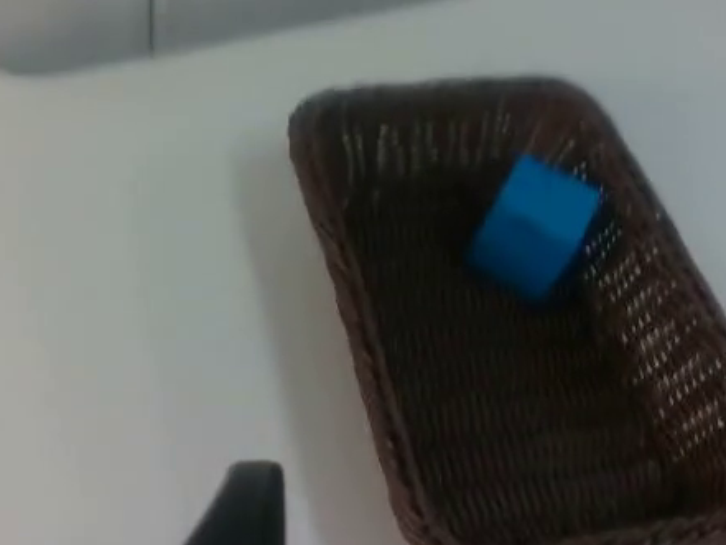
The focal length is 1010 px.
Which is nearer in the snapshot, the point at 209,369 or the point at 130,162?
the point at 209,369

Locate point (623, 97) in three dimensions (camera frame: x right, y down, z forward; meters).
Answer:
(0.185, -0.125, 0.730)

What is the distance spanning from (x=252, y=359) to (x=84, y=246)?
118 millimetres

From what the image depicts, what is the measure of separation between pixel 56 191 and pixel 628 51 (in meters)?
0.435

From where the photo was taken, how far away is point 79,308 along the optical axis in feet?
1.748

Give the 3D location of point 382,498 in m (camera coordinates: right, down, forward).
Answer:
(0.010, 0.111, 0.500)

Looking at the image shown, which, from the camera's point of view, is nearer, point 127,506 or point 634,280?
point 127,506

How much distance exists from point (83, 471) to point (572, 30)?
497mm

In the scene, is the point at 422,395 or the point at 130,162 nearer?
the point at 422,395

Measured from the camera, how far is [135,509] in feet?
1.547

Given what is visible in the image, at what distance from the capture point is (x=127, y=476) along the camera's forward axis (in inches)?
18.91

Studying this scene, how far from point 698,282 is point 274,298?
223mm

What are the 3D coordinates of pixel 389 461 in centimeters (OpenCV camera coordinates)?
(1.1, 8.2, 44.2)

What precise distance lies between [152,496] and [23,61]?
324 millimetres

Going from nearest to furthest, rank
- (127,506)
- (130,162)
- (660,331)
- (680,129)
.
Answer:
(127,506) → (660,331) → (130,162) → (680,129)

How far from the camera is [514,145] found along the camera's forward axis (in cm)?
61.8

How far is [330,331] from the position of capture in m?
0.555

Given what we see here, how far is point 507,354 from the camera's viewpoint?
21.62 inches

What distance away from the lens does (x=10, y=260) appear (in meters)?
0.543

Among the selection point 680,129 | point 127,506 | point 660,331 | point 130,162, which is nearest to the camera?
point 127,506

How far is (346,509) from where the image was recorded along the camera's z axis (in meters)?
0.492

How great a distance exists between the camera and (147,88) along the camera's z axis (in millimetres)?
645
